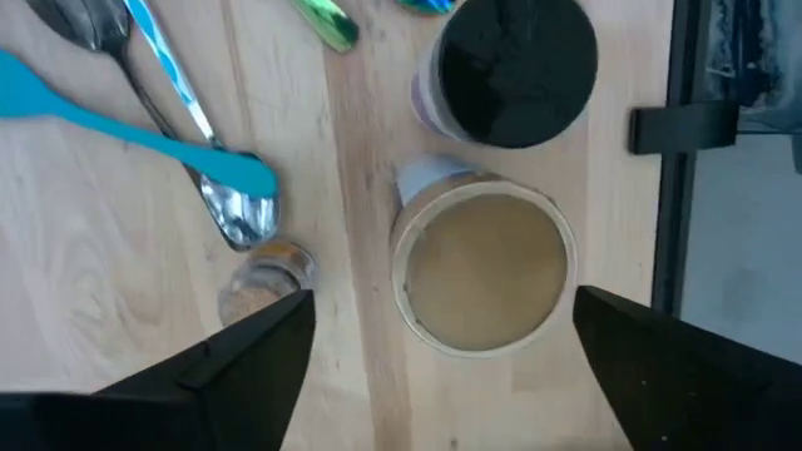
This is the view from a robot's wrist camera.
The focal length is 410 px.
As pictured, are the gripper fingers to the left or the right of the small spice jar at [263, 282]?
Right

To get to the black-lidded jar at [514, 69], must the small spice jar at [263, 282] move right or left in the picture?
Right

relative to the tan-lidded jar at [483, 263], is the small spice jar at [263, 282] left or right in the picture?
Left

Seen from the camera, does the black-lidded jar at [514, 69] have to move closer or farther to get over to the small spice jar at [263, 282]?
Farther

Would a 2 inches forward shift leave the gripper's fingertips beyond the tan-lidded jar at [483, 263]?
Yes

gripper needs to back off from the black-lidded jar at [514, 69] — up or down in the frame?
Down

